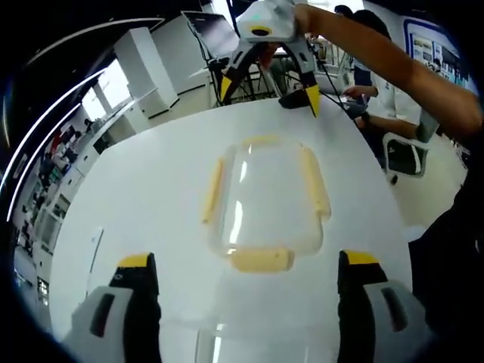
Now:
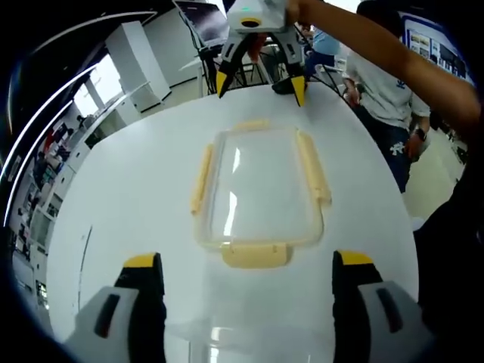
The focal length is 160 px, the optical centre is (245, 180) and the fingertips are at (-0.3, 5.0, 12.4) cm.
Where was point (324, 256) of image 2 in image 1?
[323, 263]
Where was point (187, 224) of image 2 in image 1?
[197, 231]
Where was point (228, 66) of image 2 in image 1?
[234, 72]
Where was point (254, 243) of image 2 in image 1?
[259, 249]
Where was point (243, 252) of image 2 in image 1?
[249, 257]
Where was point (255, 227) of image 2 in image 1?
[262, 235]
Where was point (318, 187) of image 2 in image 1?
[318, 200]
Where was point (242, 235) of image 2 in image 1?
[249, 242]
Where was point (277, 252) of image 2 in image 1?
[279, 258]
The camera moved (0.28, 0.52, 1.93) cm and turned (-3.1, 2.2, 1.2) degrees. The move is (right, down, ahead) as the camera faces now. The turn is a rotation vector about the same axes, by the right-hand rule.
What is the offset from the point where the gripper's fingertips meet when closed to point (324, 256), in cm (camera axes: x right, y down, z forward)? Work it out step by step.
Same point in image 1: (323, 263)
Lens distortion: too large to triangulate
Depth ≈ 13.0 cm
Right of the camera ≈ 7.7 cm
Down from the camera ≈ 7.4 cm
Offset = (right, down, depth) - fingertips = (7.7, 7.4, 13.0) - (-0.3, 5.0, 12.4) = (8.0, 2.4, 0.6) cm
Between the fingers? no
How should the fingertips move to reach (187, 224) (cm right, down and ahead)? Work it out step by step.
Same point in image 1: (197, 231)
Lens distortion: small
Without the rotation = (197, 231) rotated by (3.1, -2.2, -1.2) degrees = (192, 223)
Shift in x = 192 - 187 = 5 px, too small to triangulate
Depth ≈ 18.6 cm
Right of the camera ≈ -7.4 cm
Down from the camera ≈ 5.4 cm
Offset = (right, down, depth) - fingertips = (-7.4, 5.4, 18.6) - (-0.3, 5.0, 12.4) = (-7.1, 0.4, 6.2) cm
Between the fingers? no
